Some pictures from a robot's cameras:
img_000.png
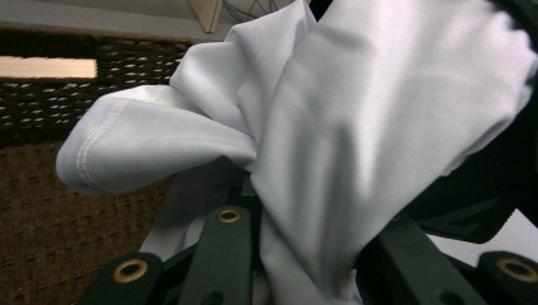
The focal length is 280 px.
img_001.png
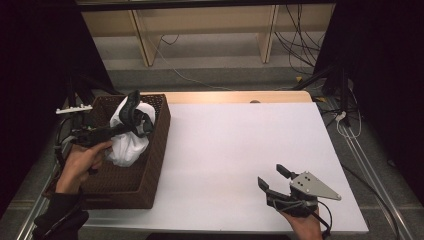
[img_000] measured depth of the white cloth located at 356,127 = 6.5 centimeters
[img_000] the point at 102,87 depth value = 28.0 centimeters
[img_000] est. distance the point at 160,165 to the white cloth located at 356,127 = 5.9 centimeters
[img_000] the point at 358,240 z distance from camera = 6.7 centimeters
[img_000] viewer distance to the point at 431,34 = 7.0 centimeters
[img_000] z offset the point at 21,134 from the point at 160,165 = 18.4 centimeters
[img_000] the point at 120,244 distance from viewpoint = 24.8 centimeters
